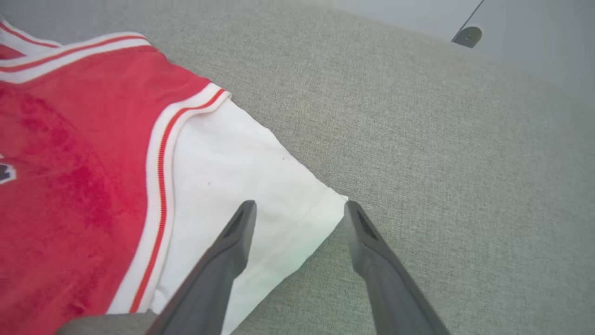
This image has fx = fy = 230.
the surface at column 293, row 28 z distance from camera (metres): 0.227
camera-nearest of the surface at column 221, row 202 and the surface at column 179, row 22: surface at column 221, row 202
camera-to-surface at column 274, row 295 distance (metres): 0.139
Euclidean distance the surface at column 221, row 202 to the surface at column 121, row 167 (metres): 0.063
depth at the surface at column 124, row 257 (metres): 0.122
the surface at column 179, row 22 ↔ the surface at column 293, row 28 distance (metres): 0.106
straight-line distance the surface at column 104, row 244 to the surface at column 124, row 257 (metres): 0.014
